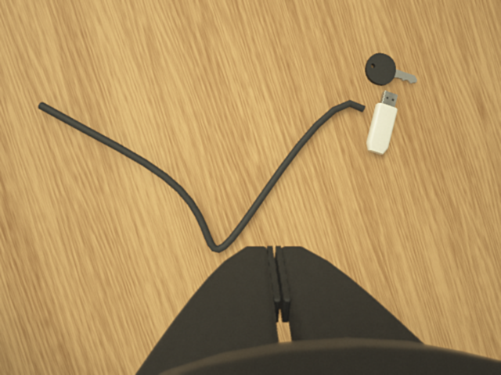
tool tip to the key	23.0 cm.
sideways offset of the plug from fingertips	10.6 cm right.
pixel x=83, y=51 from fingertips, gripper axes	12.5 cm left, 4.8 cm up, 17.6 cm forward.
